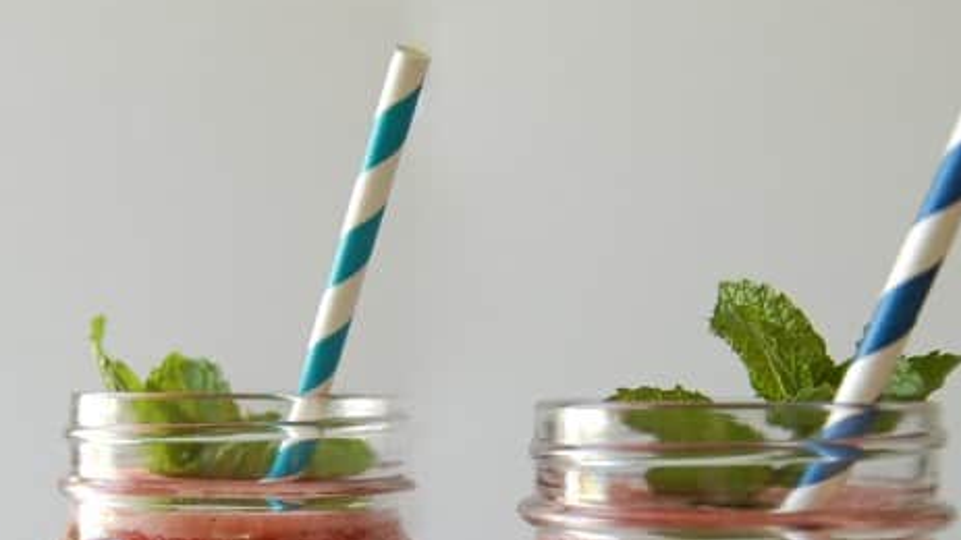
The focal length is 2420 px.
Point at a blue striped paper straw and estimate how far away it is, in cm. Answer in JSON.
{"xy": [926, 244], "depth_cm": 37.8}
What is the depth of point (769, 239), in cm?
57.1
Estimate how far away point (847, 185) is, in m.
0.562
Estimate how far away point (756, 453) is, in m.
0.381
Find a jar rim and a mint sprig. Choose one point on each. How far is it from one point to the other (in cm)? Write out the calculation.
Jar rim: at (737, 470), depth ≈ 38.4 cm
Mint sprig: at (773, 379), depth ≈ 41.2 cm
Difference across the image ≈ 1.9 cm
Depth difference = 41.2 - 38.4 = 2.8 cm
Straight-line distance = sqrt(difference across the image^2 + depth difference^2) = sqrt(1.9^2 + 2.8^2) = 3.4 cm
